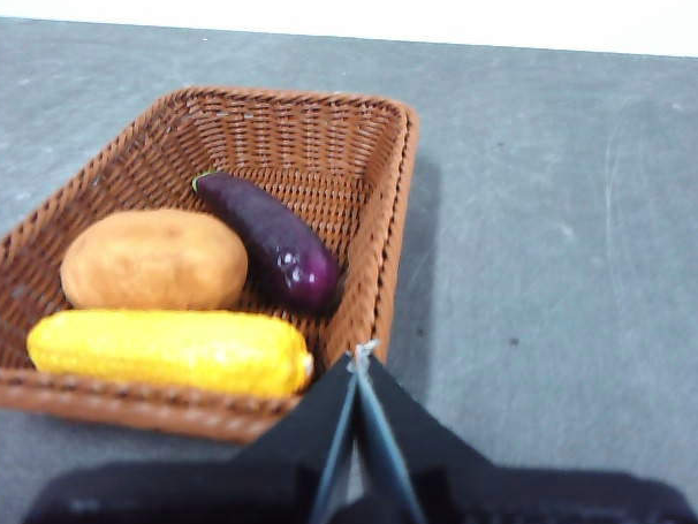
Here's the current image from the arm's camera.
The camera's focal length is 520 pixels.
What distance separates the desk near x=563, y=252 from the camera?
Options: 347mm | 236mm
347mm
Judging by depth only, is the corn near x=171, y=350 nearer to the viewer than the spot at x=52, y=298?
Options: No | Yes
Yes
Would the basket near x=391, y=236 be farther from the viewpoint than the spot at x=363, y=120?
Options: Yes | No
No
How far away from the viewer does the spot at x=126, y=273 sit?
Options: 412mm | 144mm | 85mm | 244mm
244mm
